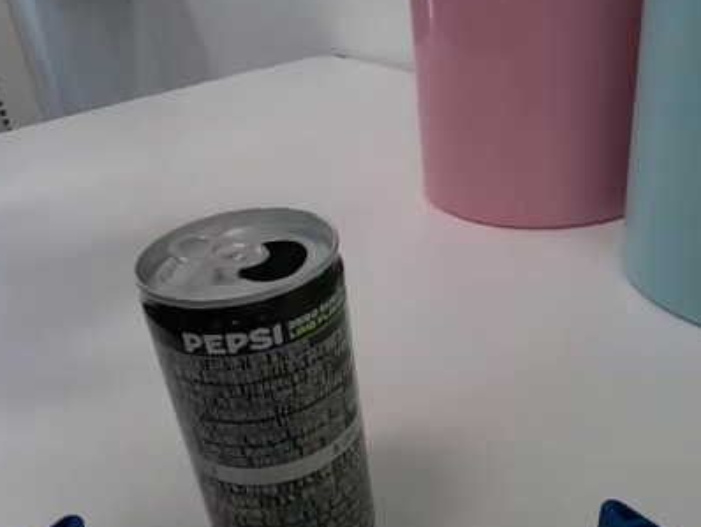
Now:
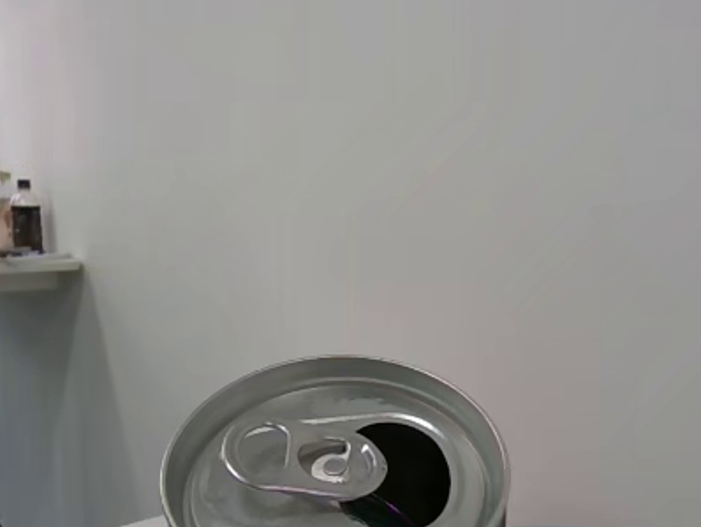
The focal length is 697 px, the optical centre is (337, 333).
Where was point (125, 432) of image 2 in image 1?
[201, 37]
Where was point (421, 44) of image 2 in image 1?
out of view
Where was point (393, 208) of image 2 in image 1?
out of view
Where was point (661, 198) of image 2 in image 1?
out of view
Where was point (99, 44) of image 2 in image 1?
out of view
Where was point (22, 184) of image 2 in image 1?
out of view
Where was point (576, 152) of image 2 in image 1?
out of view
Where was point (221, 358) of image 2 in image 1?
out of view
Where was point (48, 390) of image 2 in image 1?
[115, 31]
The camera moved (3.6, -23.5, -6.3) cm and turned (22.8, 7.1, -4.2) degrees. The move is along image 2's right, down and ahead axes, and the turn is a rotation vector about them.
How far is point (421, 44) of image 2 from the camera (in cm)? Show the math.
Same point in image 1: out of view, so can't triangulate
Estimated depth ≈ 65.3 cm
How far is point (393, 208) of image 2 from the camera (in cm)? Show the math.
Same point in image 1: out of view, so can't triangulate
Estimated depth ≈ 70.6 cm
